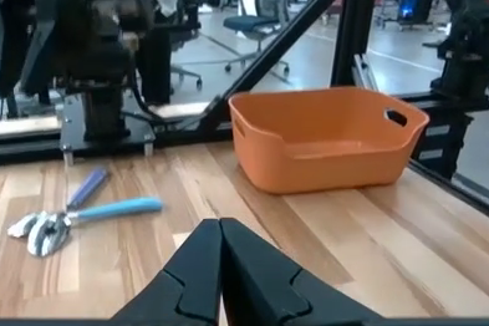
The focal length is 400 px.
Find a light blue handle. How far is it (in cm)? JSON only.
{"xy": [146, 203], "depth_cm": 42.3}
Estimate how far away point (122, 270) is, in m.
0.346
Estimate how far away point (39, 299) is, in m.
0.317
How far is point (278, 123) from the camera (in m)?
0.540
